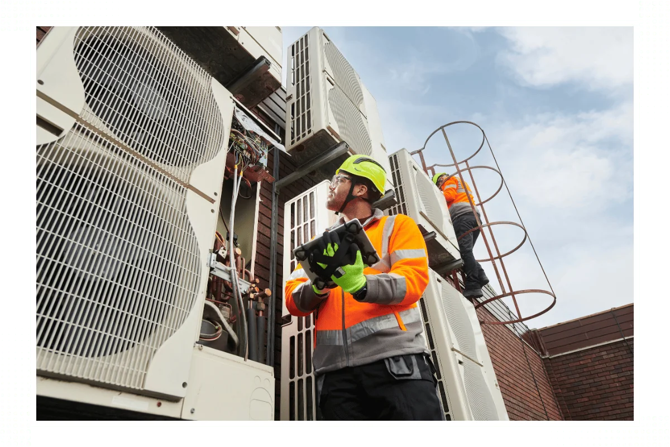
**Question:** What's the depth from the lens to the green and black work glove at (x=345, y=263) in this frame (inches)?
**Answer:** 72.3 inches

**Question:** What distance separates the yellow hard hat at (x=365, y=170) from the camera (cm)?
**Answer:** 252.9 centimetres

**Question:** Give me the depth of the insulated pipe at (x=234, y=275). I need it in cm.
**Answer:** 239.4 centimetres

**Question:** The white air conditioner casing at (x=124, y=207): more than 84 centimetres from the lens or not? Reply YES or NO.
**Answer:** YES

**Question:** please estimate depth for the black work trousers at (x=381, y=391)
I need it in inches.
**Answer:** 74.8 inches

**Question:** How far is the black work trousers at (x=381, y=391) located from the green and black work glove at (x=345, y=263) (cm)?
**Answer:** 49.3 centimetres

